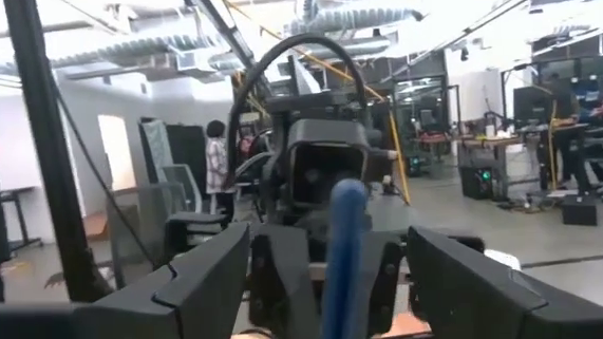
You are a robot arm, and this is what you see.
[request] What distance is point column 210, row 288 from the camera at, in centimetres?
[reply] 7.3
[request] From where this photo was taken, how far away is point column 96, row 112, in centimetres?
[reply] 476.8
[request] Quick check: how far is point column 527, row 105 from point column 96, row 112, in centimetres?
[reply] 572.3
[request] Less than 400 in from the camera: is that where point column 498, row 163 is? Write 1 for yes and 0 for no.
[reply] 1
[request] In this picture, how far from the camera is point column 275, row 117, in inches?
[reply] 10.6
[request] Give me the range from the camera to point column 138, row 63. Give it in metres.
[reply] 5.003
